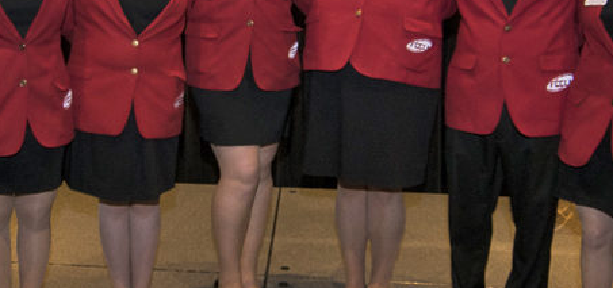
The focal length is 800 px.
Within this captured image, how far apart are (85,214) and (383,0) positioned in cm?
249

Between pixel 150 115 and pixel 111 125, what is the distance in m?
0.14

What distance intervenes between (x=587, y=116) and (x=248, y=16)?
1158 millimetres

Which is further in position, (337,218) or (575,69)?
(337,218)

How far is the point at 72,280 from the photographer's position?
11.8 feet

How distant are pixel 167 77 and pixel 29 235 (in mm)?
745

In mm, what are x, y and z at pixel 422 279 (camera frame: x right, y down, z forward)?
(530, 623, 3786)

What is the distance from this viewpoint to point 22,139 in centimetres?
251

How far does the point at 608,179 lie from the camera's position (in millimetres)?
2588

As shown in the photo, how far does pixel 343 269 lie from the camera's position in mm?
3833

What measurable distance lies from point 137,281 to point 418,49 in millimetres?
1375

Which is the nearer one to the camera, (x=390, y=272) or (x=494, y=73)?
(x=494, y=73)

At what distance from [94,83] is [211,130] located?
0.49 meters

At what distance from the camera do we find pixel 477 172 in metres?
2.87

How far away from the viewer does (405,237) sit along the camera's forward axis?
14.3ft

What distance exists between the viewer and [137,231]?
2.99 m

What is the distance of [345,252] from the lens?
10.6ft

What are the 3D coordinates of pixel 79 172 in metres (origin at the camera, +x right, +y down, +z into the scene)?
(-0.81, 0.10, 2.81)

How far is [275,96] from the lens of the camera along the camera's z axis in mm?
2969

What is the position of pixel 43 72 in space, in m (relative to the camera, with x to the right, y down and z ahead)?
(-0.84, -0.23, 2.51)
